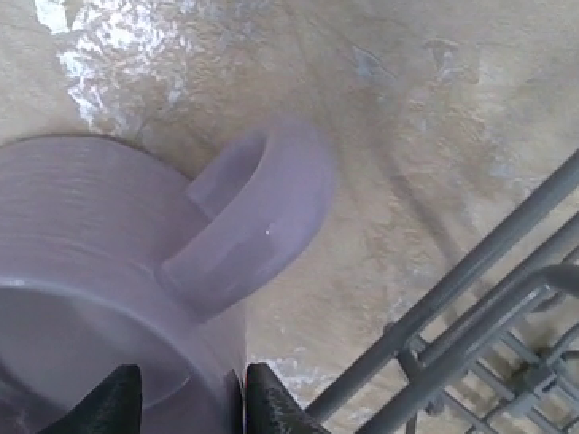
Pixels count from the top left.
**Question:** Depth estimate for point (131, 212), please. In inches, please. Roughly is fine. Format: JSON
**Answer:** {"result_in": 6}

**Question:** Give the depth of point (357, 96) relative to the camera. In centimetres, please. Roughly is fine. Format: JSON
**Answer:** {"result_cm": 19}

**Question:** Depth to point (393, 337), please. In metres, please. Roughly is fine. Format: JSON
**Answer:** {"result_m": 0.15}

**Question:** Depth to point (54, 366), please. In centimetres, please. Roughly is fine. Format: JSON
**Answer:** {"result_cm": 19}

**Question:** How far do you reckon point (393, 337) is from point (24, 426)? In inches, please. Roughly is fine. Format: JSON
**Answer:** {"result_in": 5}

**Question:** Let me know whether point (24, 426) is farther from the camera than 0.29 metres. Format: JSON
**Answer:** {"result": false}

